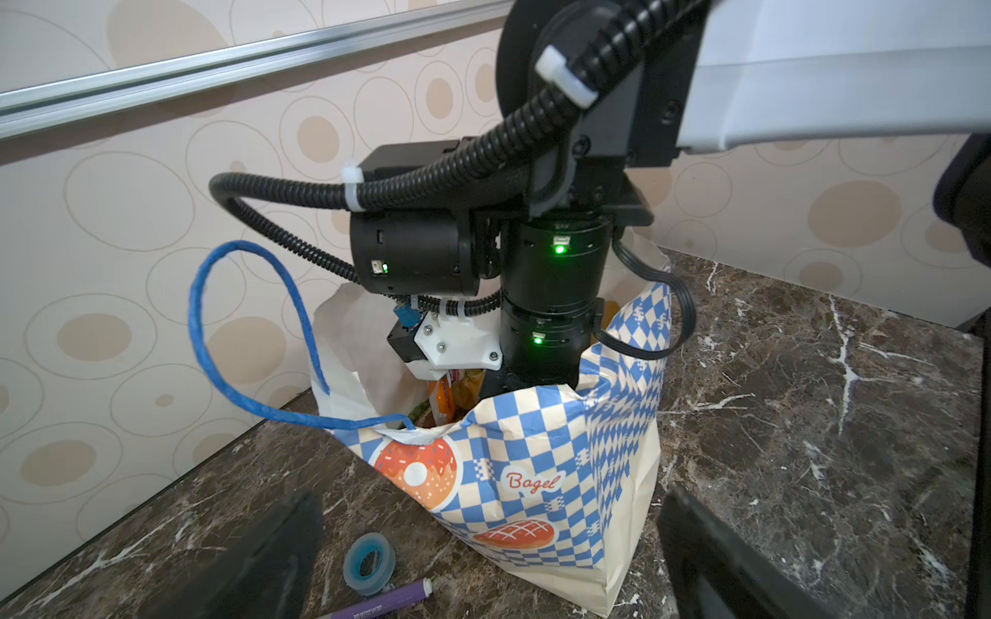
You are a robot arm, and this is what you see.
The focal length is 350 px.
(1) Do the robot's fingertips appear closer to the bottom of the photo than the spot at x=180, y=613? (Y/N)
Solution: N.
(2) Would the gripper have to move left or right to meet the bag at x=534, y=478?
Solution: My answer: right.
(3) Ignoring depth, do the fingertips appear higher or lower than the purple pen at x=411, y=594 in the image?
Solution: The fingertips are higher in the image.
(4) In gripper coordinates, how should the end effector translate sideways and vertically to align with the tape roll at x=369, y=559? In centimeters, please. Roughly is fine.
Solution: To center the tape roll at x=369, y=559 on the tool axis, the gripper moves 13 centimeters to the left and 31 centimeters down.
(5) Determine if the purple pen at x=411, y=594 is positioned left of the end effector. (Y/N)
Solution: Y.
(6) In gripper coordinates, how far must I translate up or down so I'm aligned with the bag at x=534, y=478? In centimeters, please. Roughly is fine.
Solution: For the arm to point straight at the bag at x=534, y=478, its up/down shift in the gripper's own frame is 8 centimeters down.
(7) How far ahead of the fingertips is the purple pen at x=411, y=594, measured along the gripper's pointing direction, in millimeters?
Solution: That'd be 121 millimeters.
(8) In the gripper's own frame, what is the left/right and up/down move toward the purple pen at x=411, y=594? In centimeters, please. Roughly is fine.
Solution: Go 8 centimeters to the left and 30 centimeters down.
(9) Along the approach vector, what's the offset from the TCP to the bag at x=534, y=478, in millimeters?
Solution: Something like 68 millimeters.
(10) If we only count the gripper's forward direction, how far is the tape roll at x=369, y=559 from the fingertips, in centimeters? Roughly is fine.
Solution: The tape roll at x=369, y=559 is 16 centimeters ahead.
